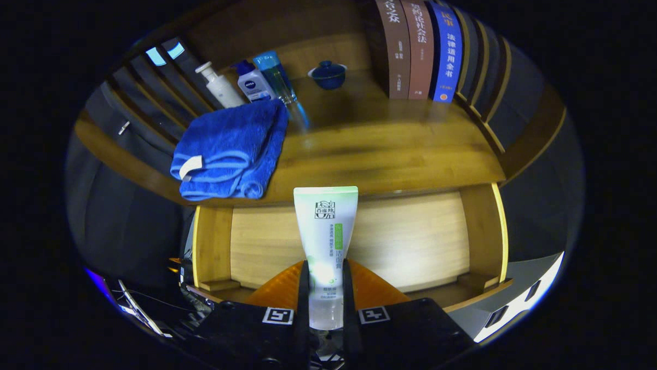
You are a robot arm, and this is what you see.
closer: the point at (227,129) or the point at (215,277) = The point at (227,129)
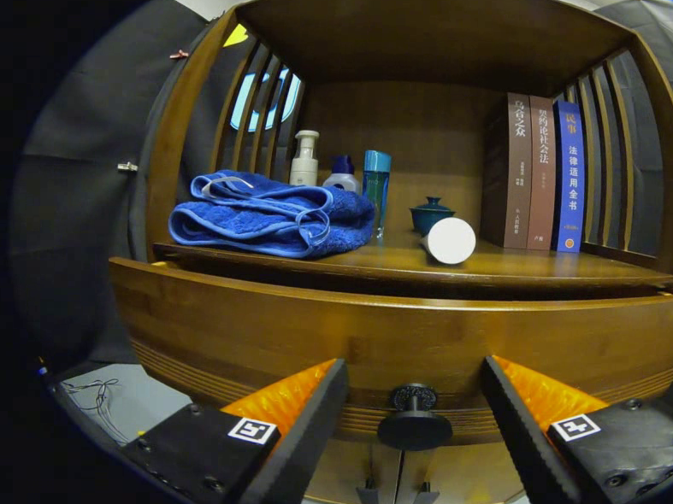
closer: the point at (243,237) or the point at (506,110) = The point at (243,237)
